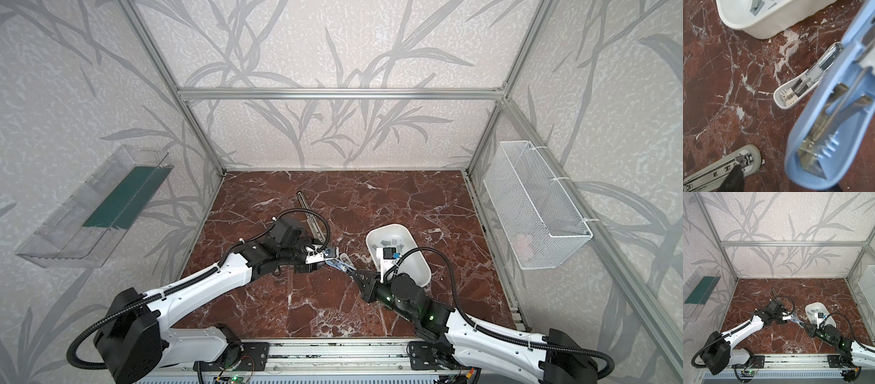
how far is it pixel [722, 5] to the white oval plastic tub at [774, 19]
roughly 85 millimetres
how far is it pixel [730, 96] to pixel [745, 109]
roughly 40 millimetres
how far is it pixel [719, 8] to pixel [813, 6]
roughly 130 millimetres
how far is it pixel [715, 22] to pixel [817, 167]
roughly 327 millimetres
